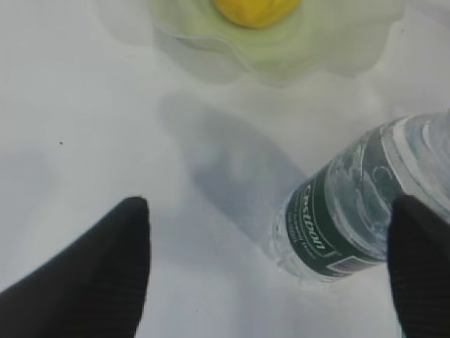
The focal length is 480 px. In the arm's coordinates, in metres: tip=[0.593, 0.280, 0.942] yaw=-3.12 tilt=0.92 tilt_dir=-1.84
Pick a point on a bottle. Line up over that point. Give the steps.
Bottle: at (444, 159)
Where the gripper would land: (150, 306)
Offset right in the image ≈ 0.081 m
Offset up in the image ≈ 0.041 m
Image right, in the arm's axes = (cos(yaw), sin(yaw)) = (cos(-3.12), sin(-3.12)) = (-1.000, -0.022)
Image up, in the arm's axes = (-sin(yaw), cos(yaw)) = (0.022, -1.000)
Move = offset right × image right + offset up × image up = 0.081 × (-1.000, -0.022) + 0.041 × (0.022, -1.000) = (-0.080, -0.043) m
New position = tip + move = (0.593, 0.280) + (-0.080, -0.043) = (0.513, 0.237) m
Length of the move = √((-0.080)² + (-0.043)²) = 0.091 m
Lined up already (within 0.02 m)? 0.091 ≥ 0.02, so no
